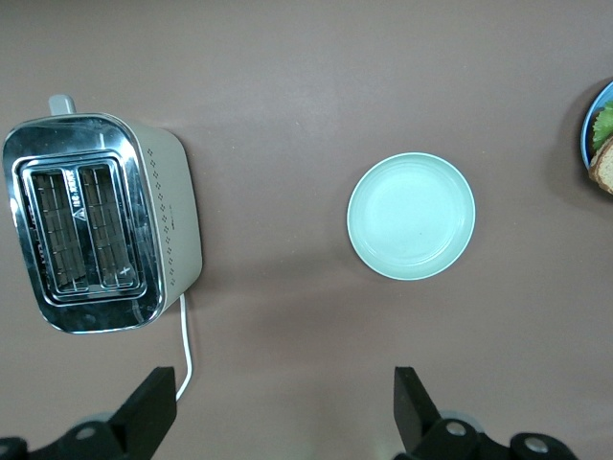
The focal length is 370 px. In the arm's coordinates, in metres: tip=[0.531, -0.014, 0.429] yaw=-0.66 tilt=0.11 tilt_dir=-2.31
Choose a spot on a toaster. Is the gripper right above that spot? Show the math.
Toaster: at (99, 182)
Spot straight below the gripper: (305, 218)
Offset right in the picture ≈ -0.237 m
Offset up in the picture ≈ 0.072 m
Picture right, in the arm's axes = (cos(yaw), sin(yaw)) = (cos(-0.66), sin(-0.66)) = (0.790, -0.613)
Picture up, in the arm's axes = (-sin(yaw), cos(yaw)) = (0.613, 0.790)
Move = offset right × picture right + offset up × picture up = -0.237 × (0.790, -0.613) + 0.072 × (0.613, 0.790) = (-0.143, 0.202) m
Goal = tip + move = (0.531, -0.014) + (-0.143, 0.202) = (0.388, 0.188) m
Length of the move = √((-0.143)² + 0.202²) = 0.247 m
Lined up (within 0.02 m)? 0.247 ≥ 0.02, so no
